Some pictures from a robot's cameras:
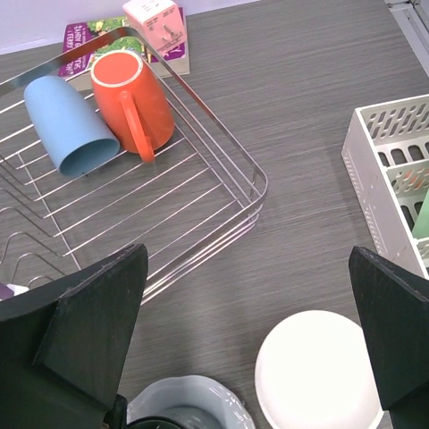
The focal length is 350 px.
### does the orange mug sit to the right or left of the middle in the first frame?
Left.

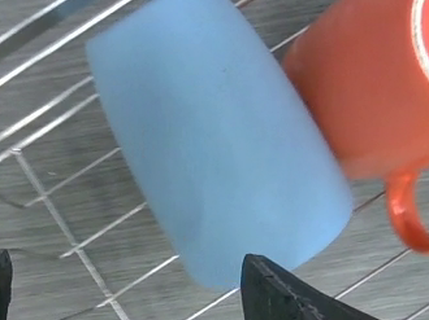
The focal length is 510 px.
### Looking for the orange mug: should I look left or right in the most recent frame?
Right.

